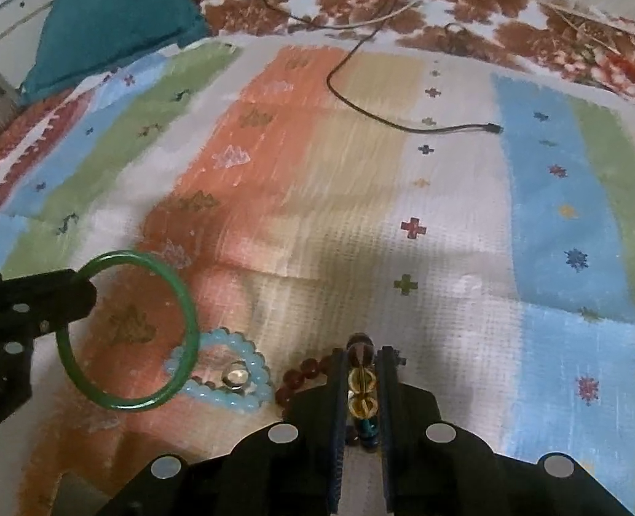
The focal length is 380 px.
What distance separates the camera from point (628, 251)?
262 millimetres

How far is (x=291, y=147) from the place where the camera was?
372 mm

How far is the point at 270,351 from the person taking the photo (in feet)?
0.82

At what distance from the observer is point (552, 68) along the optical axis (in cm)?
48.4

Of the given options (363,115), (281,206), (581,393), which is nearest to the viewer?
(581,393)

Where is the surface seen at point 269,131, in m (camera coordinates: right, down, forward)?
(-0.054, -0.136, 0.392)

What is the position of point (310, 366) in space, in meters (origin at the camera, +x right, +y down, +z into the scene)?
(-0.005, 0.070, 0.238)

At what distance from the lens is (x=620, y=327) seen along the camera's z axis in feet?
0.71

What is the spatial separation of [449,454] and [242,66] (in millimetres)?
554

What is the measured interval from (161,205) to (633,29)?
0.97 meters

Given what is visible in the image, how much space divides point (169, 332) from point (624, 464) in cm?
33.8

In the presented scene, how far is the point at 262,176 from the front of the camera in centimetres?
35.0

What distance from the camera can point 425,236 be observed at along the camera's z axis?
0.29 meters

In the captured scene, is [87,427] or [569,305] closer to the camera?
[87,427]

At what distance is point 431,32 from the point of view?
1.805ft

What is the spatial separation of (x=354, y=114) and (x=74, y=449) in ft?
1.35

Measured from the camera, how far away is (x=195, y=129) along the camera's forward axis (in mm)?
408

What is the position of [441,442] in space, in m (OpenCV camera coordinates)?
(0.025, 0.039, 0.070)

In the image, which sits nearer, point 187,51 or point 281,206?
point 281,206

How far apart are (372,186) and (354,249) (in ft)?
0.24

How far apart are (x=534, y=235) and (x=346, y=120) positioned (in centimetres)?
23.1

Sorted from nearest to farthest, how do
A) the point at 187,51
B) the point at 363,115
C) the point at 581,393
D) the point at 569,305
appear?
1. the point at 581,393
2. the point at 569,305
3. the point at 363,115
4. the point at 187,51

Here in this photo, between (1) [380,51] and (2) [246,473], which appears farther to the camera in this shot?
(1) [380,51]
